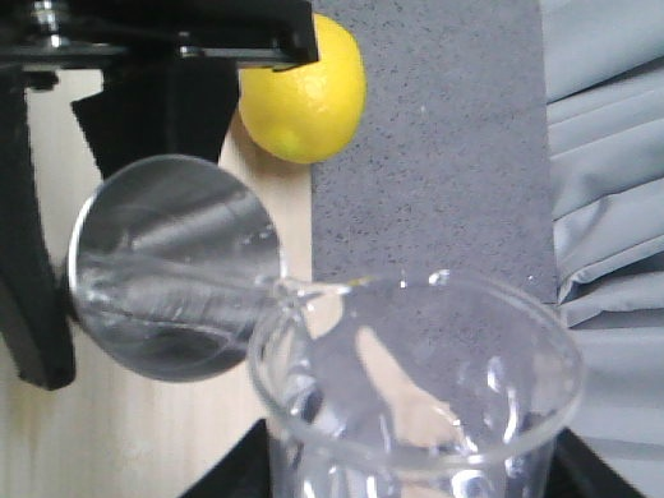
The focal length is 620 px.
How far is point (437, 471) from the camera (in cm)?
11.2
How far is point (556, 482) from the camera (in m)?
0.095
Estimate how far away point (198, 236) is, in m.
0.142
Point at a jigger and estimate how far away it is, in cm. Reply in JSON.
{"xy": [173, 282], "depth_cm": 14.3}
